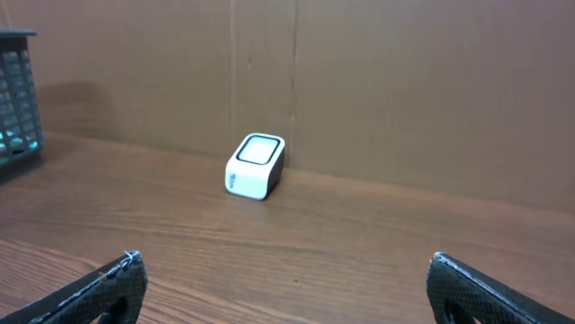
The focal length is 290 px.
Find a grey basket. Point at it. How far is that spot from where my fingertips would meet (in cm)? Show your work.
Where the fingertips would meet: pixel (284, 267), depth: about 9.5 cm
Grey basket: pixel (21, 130), depth: about 58.7 cm
Forward = object depth - fingertip depth = 58.7 - 9.5 = 49.2 cm
Right of the fingertips: about -53.6 cm
Down from the fingertips: about -9.7 cm
Total distance = sqrt(forward^2 + right^2 + down^2) = sqrt(49.2^2 + (-53.6)^2 + (-9.7)^2) = 73.4 cm
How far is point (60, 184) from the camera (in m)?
0.589
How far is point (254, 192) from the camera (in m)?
0.554
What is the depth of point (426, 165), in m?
0.607
